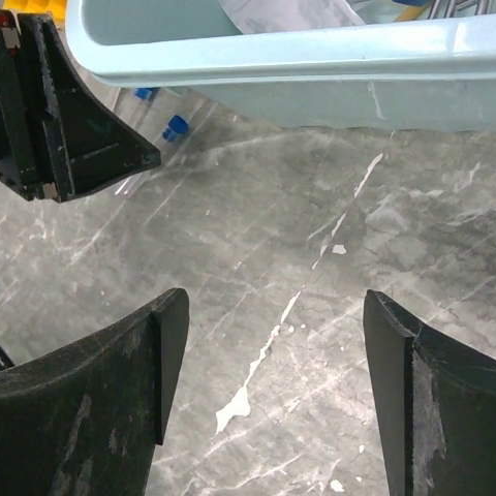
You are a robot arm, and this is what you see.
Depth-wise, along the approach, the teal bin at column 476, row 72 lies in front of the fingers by 0.029 metres.
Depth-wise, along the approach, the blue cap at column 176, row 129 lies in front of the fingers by 0.202 metres.
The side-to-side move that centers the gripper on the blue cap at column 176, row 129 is 0.083 metres left.
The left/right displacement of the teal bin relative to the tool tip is 0.054 metres right.
